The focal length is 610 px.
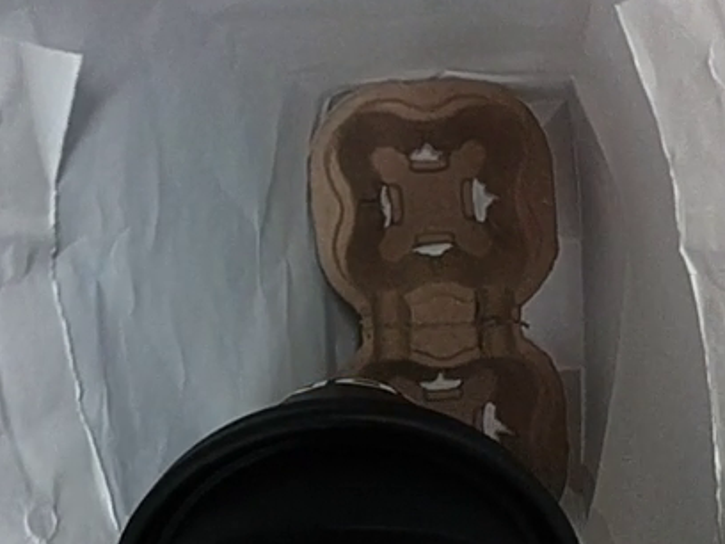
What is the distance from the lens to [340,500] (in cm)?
8.0

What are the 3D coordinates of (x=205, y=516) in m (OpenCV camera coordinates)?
(-0.023, 0.036, 0.083)

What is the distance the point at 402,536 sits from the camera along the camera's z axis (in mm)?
76

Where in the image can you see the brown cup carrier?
(430, 217)

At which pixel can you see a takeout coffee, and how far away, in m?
(347, 486), 0.083 m

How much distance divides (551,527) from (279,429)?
0.159 feet

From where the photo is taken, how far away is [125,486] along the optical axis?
0.26 meters

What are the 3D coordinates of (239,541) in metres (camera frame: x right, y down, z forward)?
(-0.017, 0.037, 0.076)

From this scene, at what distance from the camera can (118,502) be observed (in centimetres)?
25.8

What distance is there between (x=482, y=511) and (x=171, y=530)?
0.05m

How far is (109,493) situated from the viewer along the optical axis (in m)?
0.26

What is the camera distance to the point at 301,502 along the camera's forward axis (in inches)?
3.16

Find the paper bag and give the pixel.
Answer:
[180, 246]

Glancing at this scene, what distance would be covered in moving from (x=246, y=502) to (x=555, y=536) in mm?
52

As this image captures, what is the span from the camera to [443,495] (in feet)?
0.28

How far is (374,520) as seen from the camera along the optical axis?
77 millimetres
